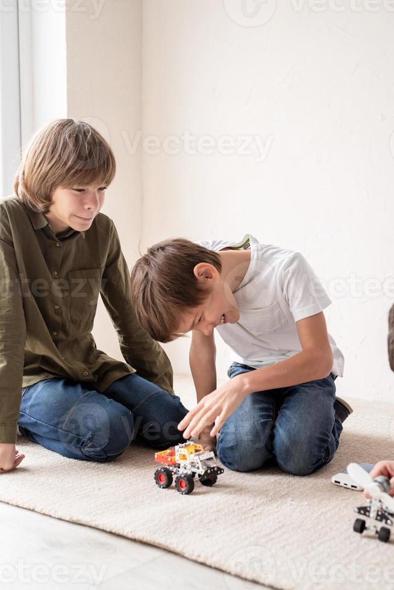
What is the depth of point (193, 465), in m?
1.152
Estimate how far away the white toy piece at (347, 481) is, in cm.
116.6
